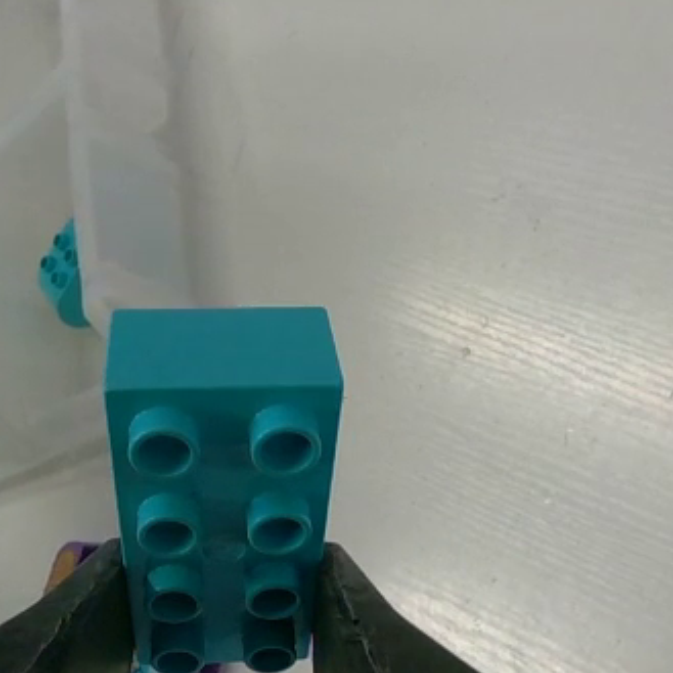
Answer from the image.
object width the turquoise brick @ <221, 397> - 3.0 centimeters
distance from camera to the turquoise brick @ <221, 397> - 10.4 centimeters
